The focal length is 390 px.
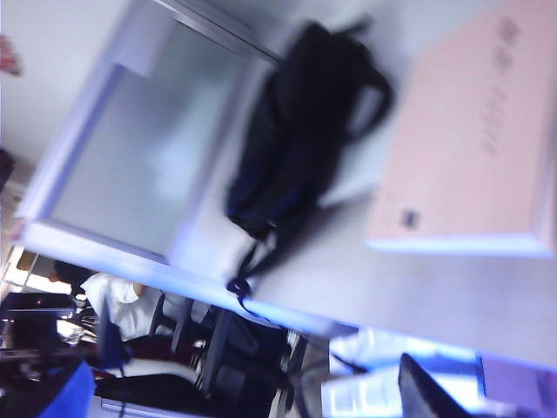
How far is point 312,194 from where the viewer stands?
50.6 cm

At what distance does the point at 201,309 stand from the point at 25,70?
1.274 meters

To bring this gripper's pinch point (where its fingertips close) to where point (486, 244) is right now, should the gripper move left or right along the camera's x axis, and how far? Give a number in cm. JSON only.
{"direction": "right", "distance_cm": 14.2}

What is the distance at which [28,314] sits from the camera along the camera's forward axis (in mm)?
434

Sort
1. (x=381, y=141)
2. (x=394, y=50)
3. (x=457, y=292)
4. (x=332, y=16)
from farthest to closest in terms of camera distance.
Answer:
1. (x=332, y=16)
2. (x=394, y=50)
3. (x=381, y=141)
4. (x=457, y=292)

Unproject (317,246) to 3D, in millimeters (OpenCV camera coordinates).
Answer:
(52, 59, 612)

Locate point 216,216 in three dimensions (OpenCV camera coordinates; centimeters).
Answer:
(-15.1, 1.9, 89.1)

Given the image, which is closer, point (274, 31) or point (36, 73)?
point (274, 31)

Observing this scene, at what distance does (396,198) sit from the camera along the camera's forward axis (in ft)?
1.160

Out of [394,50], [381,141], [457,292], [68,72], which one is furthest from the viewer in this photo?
[68,72]

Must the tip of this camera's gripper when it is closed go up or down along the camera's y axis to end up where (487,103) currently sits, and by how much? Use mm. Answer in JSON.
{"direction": "up", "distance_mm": 115}

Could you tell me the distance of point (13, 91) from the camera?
1.975 meters

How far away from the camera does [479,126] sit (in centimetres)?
29.5

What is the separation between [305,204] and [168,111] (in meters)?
0.532

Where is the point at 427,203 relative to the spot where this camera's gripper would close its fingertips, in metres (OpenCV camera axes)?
(0.123, -0.041, 0.219)

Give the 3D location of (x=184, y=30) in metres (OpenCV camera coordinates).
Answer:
(-0.236, -0.419, 0.943)

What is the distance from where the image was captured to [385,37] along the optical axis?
54.0 cm

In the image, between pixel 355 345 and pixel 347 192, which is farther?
pixel 355 345

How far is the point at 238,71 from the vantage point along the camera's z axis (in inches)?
39.24

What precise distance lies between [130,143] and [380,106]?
59.8 cm

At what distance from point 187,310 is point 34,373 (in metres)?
1.352

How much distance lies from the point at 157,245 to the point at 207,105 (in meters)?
0.352

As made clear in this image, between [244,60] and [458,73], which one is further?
[244,60]

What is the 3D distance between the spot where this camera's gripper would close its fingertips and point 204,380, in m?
1.234

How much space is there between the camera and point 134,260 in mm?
809

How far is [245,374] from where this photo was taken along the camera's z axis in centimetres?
130.1

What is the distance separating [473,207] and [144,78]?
0.810 meters
